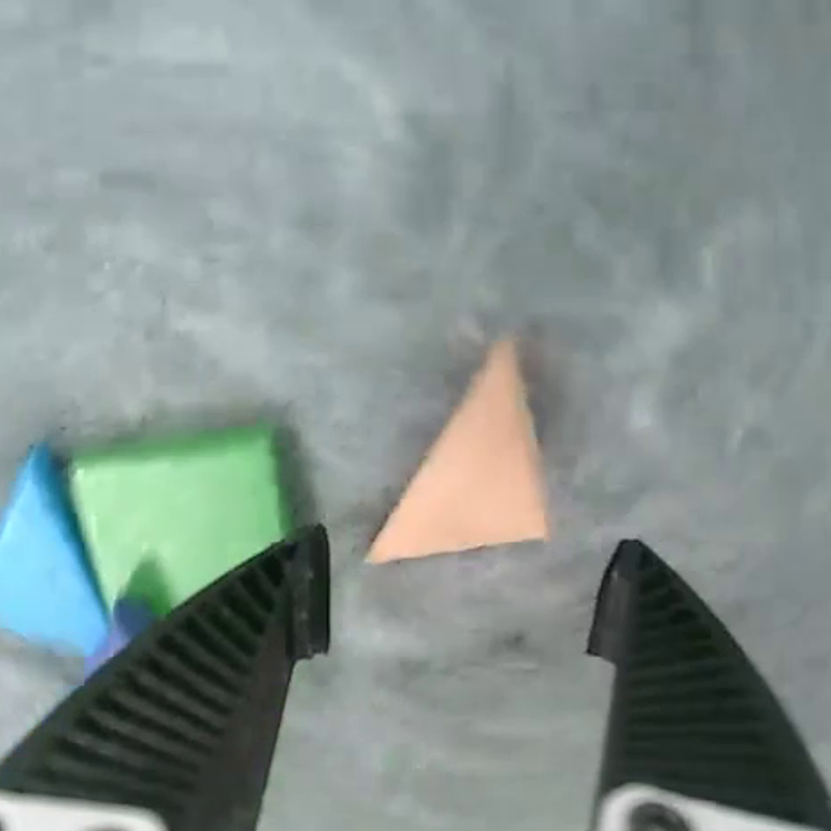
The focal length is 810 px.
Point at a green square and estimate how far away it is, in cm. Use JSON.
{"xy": [178, 508], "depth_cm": 15.1}
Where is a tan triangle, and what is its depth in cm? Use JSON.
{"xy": [472, 494], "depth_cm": 14.9}
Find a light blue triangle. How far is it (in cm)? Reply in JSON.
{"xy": [34, 589], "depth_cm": 15.5}
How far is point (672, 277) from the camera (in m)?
0.139
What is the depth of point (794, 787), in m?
0.081
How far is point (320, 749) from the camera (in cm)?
17.6
